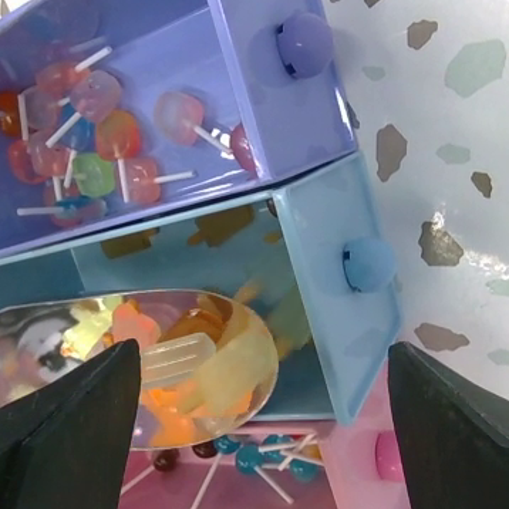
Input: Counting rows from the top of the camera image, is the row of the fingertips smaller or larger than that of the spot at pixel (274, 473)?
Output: smaller
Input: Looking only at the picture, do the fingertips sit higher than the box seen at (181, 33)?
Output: no
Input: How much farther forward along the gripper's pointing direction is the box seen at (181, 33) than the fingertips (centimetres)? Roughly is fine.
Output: 14
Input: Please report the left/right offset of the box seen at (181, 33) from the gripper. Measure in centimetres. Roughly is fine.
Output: 3 left
